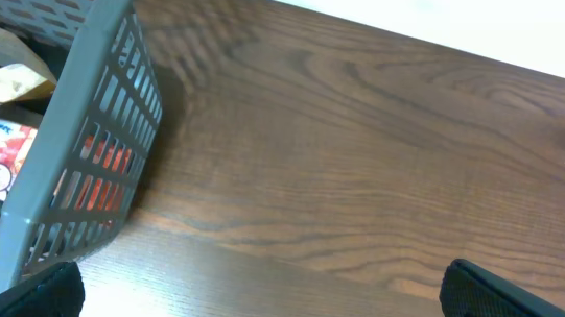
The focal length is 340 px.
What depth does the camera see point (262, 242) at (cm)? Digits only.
42.7
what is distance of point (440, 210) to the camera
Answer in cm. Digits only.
45.6
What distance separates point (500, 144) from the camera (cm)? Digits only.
48.2
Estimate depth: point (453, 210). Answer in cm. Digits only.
45.8
